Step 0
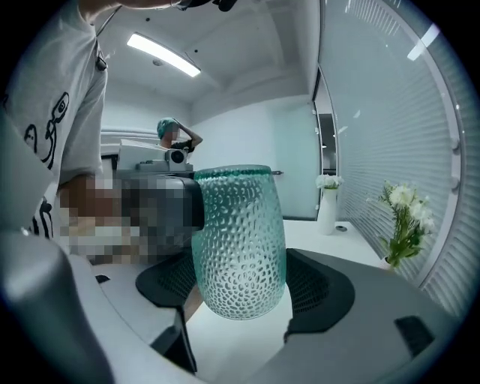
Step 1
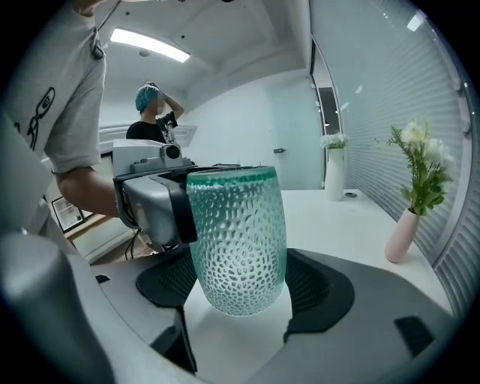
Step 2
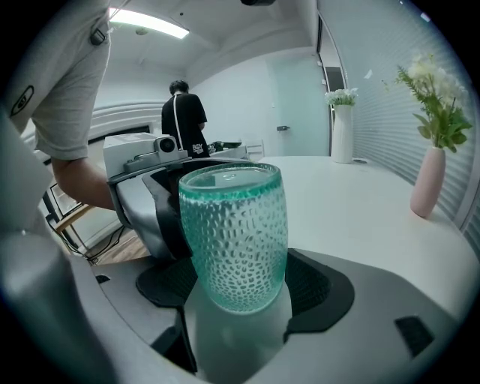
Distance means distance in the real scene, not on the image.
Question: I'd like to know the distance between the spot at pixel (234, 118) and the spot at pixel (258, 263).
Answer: Straight line: 2.58 m.

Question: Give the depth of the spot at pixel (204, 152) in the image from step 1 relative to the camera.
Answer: It's roughly 2.75 m from the lens.

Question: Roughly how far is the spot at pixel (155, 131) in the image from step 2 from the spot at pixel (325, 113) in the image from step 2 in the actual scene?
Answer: About 3.31 m, straight-line.

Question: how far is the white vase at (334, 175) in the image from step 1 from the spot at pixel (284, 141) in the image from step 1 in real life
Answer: Roughly 1.75 m in a straight line.

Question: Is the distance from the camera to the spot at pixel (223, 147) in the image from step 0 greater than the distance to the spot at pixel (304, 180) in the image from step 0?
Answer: yes

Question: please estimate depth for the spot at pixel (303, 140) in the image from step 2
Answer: Estimated at 1.72 m.

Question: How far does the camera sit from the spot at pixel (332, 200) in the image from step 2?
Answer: Somewhere near 0.20 m.

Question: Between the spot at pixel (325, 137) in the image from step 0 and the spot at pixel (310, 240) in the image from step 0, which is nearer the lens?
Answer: The spot at pixel (310, 240) in the image from step 0 is the nearer one.

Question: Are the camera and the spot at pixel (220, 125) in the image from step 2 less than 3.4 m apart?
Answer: yes

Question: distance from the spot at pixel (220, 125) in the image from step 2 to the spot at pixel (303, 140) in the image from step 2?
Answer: I get 1.77 m.

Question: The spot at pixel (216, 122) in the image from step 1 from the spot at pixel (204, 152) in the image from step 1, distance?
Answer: Straight line: 0.80 m.

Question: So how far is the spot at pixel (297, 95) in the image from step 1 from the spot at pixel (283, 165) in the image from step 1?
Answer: roughly 1.32 m

